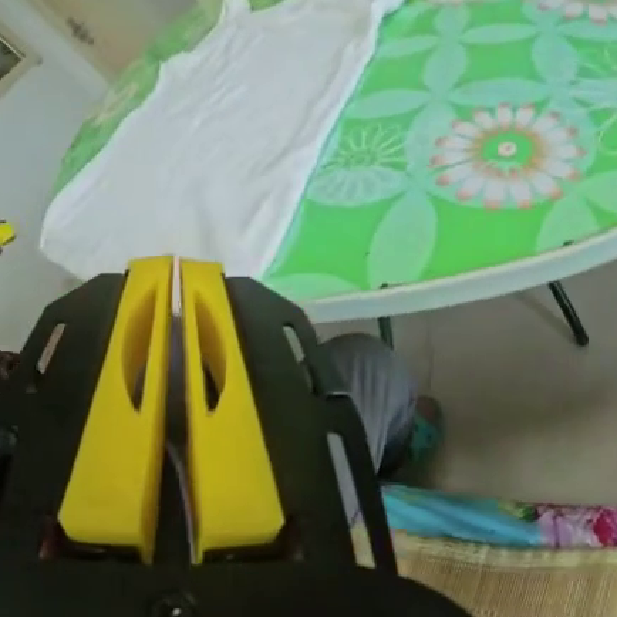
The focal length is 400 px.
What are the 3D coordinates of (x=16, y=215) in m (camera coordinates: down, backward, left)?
(-0.530, -1.711, 1.530)

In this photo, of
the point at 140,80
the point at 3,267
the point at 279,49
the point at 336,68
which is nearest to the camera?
the point at 336,68

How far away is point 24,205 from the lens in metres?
1.751

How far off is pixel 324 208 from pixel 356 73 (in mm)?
146

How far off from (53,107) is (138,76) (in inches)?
71.78

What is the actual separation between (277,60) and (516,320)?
30.55 inches

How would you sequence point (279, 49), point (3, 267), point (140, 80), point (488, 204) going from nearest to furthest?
point (488, 204)
point (279, 49)
point (140, 80)
point (3, 267)

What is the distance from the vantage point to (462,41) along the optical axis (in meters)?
0.258

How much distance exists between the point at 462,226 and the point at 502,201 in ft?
0.080

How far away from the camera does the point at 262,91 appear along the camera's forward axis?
0.334 m

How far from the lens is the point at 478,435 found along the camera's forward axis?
79.5cm

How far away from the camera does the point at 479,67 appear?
0.237 metres

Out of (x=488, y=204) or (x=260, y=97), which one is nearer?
(x=488, y=204)

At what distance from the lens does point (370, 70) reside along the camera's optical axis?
289 mm

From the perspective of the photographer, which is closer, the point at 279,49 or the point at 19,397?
the point at 19,397

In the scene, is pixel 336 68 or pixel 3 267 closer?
pixel 336 68

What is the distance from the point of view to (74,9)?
1.651 m

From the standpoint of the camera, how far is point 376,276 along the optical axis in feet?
0.638

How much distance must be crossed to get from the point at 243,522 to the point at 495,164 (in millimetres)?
205

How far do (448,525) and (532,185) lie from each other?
36.8 centimetres

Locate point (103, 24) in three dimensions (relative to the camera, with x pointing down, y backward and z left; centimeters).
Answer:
(-167.1, -175.5, 105.1)

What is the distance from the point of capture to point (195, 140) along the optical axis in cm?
34.6

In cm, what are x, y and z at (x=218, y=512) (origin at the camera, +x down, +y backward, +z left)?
(3.4, -6.0, 1.3)
